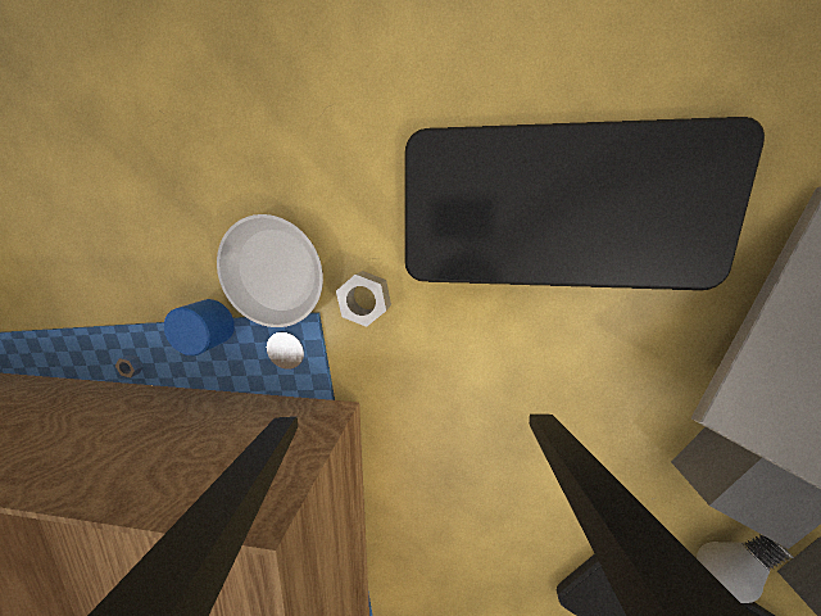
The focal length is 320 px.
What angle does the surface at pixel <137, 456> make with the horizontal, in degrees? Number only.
90

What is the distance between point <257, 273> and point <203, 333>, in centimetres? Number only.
4.4

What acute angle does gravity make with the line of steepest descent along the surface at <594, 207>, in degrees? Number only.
90

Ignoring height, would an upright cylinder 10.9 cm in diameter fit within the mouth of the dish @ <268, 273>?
no

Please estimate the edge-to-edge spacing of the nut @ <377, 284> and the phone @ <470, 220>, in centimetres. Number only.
1.4

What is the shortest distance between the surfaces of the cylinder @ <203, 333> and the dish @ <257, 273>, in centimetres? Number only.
1.2

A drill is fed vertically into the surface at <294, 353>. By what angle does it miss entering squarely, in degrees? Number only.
0

